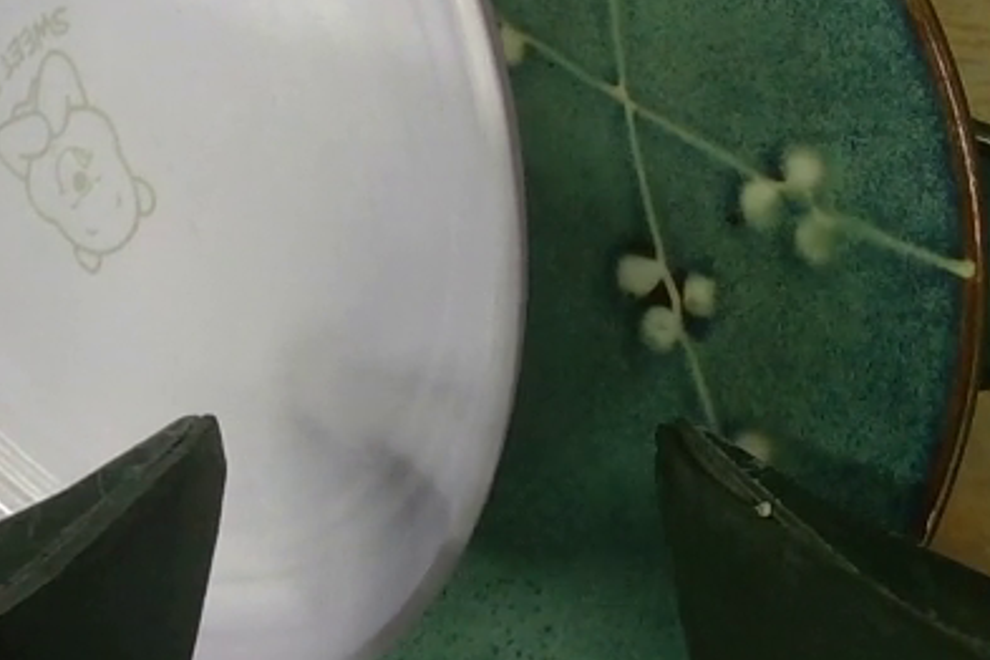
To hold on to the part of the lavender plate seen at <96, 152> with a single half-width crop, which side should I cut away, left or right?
right
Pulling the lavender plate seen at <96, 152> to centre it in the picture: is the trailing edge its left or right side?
left
